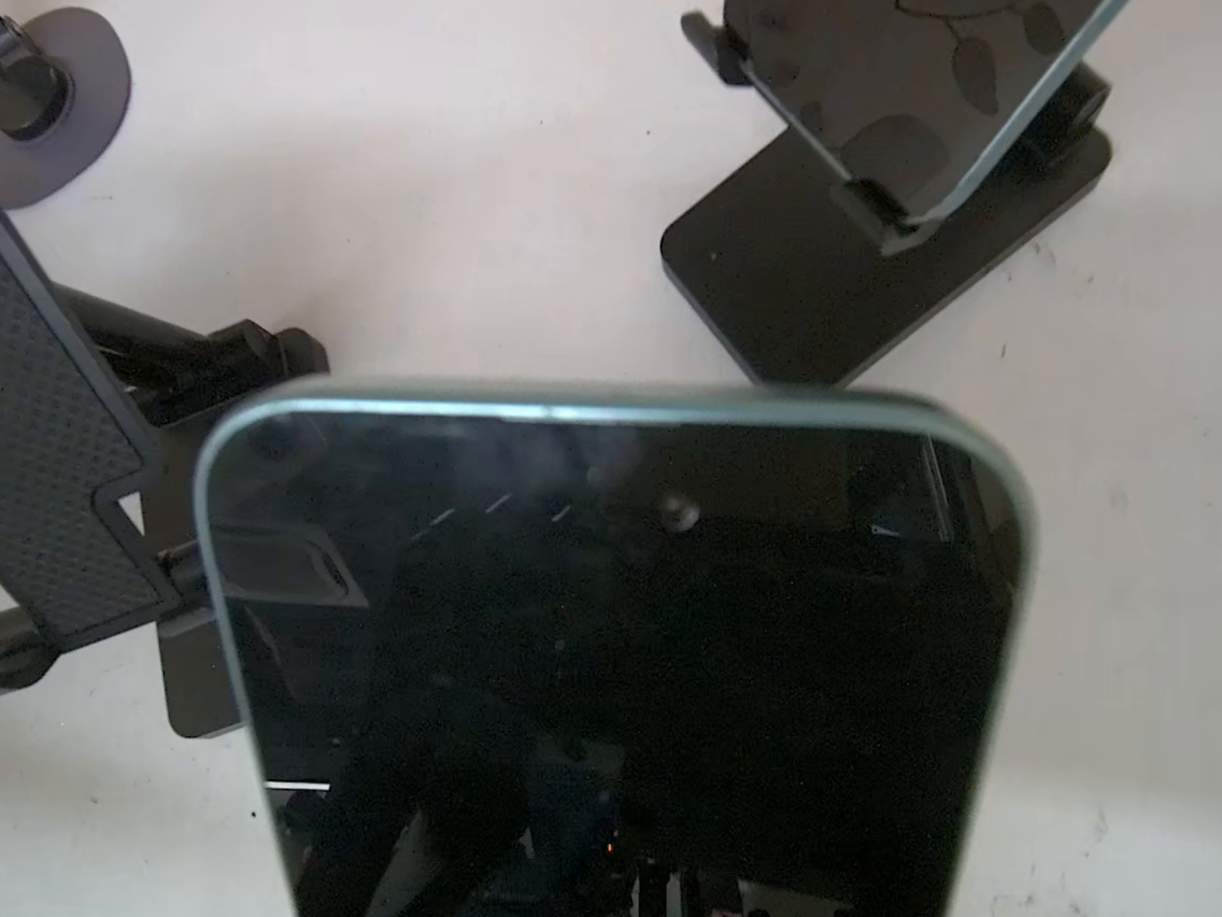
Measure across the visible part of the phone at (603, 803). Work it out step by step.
Physical span ≈ 6.9 cm
Edges: (273, 795), (968, 812)
Apparent span = sqrt((968 - 273)^2 + (812 - 795)^2) = 695 px
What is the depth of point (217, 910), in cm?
21.9
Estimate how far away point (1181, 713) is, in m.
0.181
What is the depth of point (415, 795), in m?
0.074
